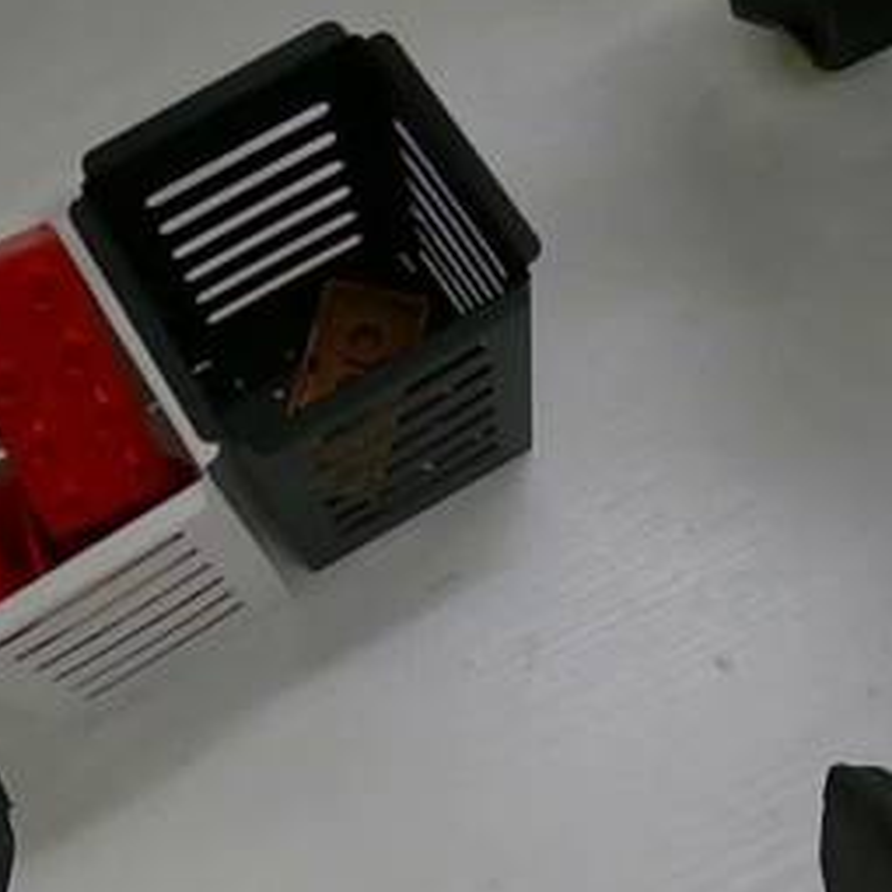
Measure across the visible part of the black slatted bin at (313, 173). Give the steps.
Physical size ≈ 12.4 cm
Edge pixels: (219, 82), (458, 489)
Size in the image = √((458 - 219)² + (489 - 82)²) = 472 px
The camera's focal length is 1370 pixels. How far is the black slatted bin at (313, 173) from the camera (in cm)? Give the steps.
Depth = focal length · physical size / size in the image = 1370 · 12.4 / 472 = 36.0 cm
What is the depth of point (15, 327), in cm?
30.0
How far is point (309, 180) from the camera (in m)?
0.355
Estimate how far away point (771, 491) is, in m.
0.394
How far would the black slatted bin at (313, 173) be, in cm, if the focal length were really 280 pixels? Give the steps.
Depth = focal length · physical size / size in the image = 280 · 12.4 / 472 = 7.4 cm
